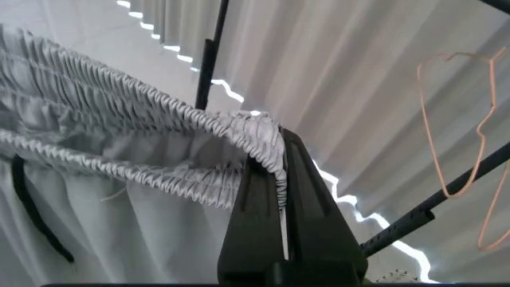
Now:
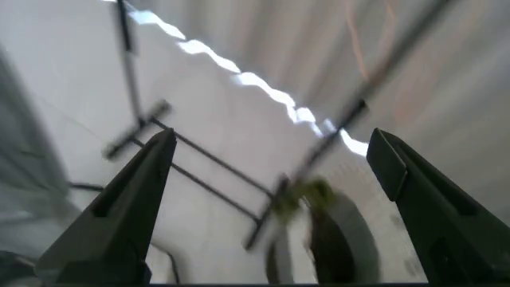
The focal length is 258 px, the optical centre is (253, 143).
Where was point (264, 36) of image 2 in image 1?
[321, 116]
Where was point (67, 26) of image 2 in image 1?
[150, 78]
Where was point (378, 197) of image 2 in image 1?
out of view
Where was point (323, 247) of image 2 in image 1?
out of view
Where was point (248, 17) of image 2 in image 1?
[308, 97]
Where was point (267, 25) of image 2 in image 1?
[325, 107]
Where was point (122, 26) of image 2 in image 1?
[201, 90]
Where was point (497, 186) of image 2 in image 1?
out of view
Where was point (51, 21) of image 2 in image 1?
[139, 72]
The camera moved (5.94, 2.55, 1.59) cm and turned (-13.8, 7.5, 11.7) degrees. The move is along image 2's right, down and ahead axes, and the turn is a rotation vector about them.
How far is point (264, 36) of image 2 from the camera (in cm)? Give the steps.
Match in image 1: (321, 116)
Lens distortion: small
With the camera's turn undone = (321, 116) rotated by (13.8, -7.5, -11.7) degrees = (275, 41)
Disparity in x = 275 - 264 = 11 px
Pixels from centre = 275 - 253 = 22 px
Depth = (focal length * move right - pixels from centre * move ahead) / disparity = (258 * 5.94 - 22 * 1.59) / 11 = (1532.52 - 34.98) / 11 = 1497.54 / 11 = 136.1 cm
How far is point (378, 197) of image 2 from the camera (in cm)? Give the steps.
Match in image 1: out of view, so can't triangulate
Depth by eye ~ 87.3 cm
